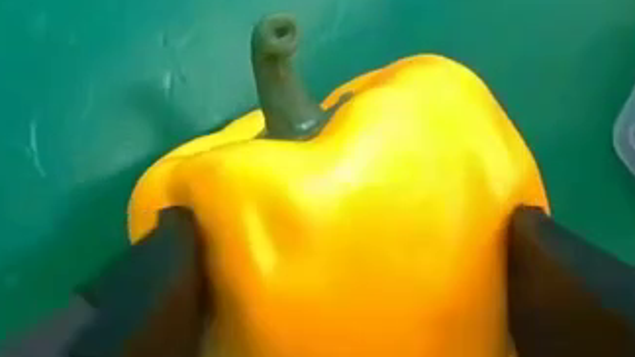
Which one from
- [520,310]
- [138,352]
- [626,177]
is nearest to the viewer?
[138,352]

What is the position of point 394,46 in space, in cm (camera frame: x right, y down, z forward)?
(1.7, -2.9, 14.0)

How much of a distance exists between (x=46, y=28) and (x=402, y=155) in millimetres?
69

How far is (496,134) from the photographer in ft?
0.347

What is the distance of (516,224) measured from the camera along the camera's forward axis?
98 millimetres

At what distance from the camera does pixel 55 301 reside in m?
0.117

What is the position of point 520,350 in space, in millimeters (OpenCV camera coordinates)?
(29, 24, 93)

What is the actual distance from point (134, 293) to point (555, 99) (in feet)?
0.394

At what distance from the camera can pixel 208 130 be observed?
0.125 m

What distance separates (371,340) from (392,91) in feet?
0.127

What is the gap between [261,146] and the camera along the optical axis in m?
0.096

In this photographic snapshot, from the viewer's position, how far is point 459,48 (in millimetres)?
146

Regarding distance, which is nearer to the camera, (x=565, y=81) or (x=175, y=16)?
(x=175, y=16)

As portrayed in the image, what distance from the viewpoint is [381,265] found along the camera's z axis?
0.093m

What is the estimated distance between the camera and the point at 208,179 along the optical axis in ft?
0.312

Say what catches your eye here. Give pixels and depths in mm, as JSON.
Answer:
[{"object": "stem", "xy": [281, 69], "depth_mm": 109}, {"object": "yellow bell pepper", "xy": [338, 263], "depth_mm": 91}]

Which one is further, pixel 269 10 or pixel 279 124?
pixel 269 10

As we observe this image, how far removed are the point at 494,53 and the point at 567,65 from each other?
0.073ft
